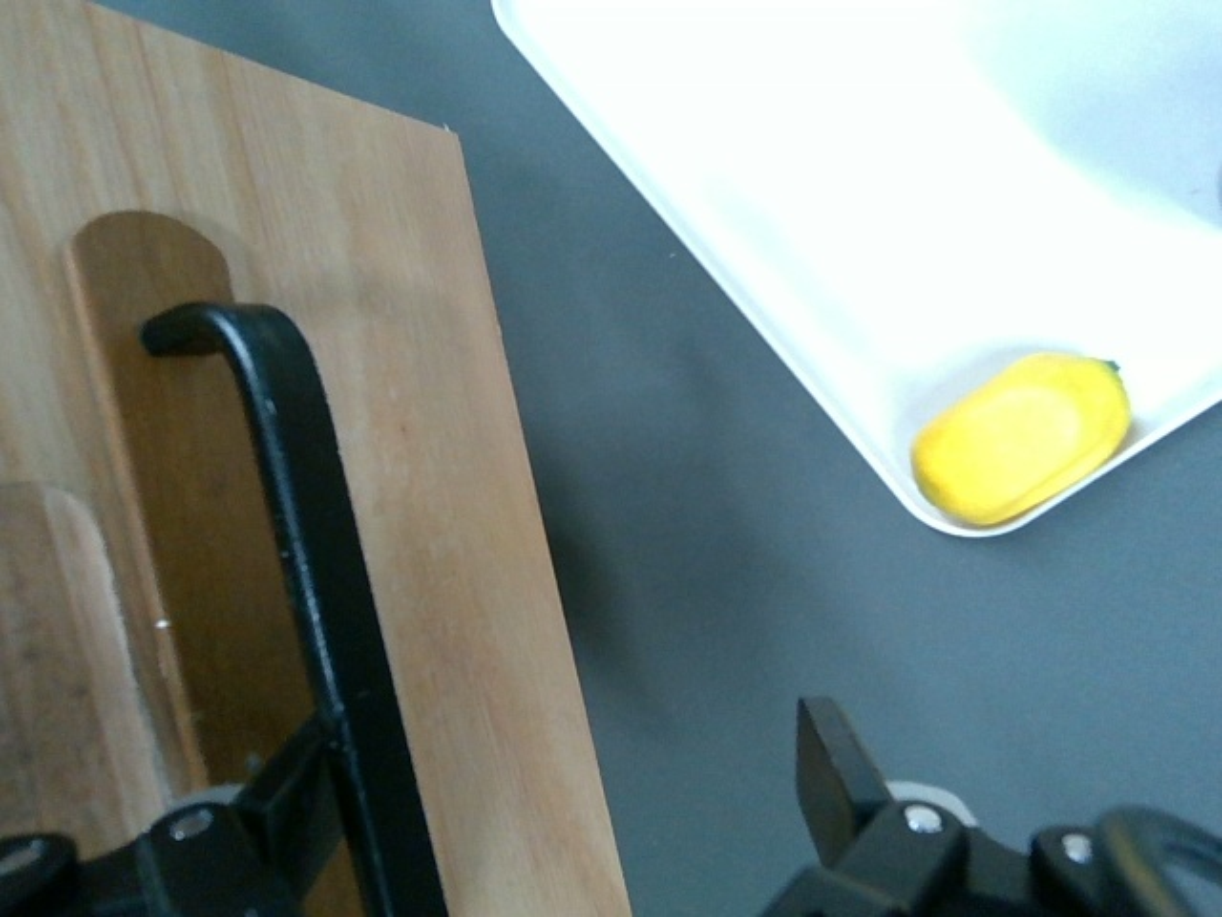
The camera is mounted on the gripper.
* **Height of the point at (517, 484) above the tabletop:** 19.1 centimeters
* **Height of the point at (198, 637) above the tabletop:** 28.3 centimeters
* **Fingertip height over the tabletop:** 23.6 centimeters
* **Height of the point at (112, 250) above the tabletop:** 27.9 centimeters
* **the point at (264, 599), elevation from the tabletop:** 27.0 centimeters
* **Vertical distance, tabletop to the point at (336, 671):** 28.2 centimeters
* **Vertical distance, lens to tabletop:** 35.7 centimeters
